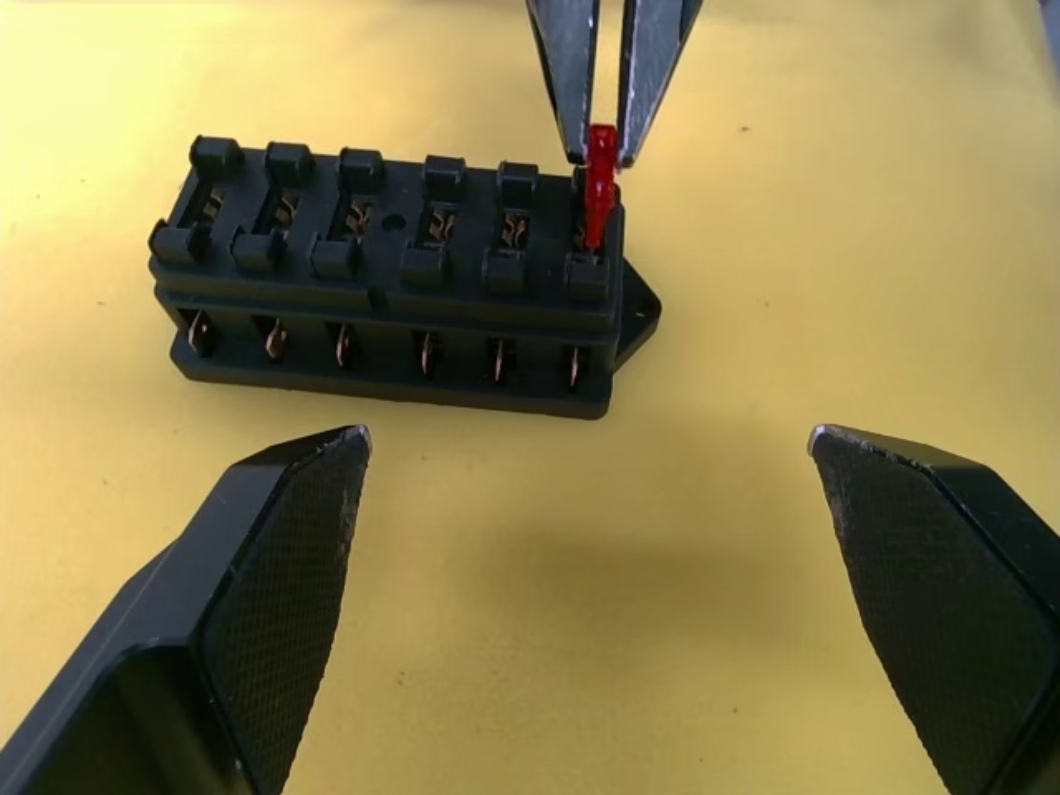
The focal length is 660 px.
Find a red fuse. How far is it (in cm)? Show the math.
Location: (603, 163)
Edges: (596, 247), (603, 125)
Span in the image = √((603 - 596)² + (247 - 125)²) = 122 px
Physical span ≈ 2.3 cm
Distance from the camera = focal length × physical span / span in the image = 660 × 2.3 / 122 = 12.4 cm
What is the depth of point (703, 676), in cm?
12.2
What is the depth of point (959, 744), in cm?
6.9
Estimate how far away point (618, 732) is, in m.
0.119
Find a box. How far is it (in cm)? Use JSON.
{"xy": [396, 307], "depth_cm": 13.3}
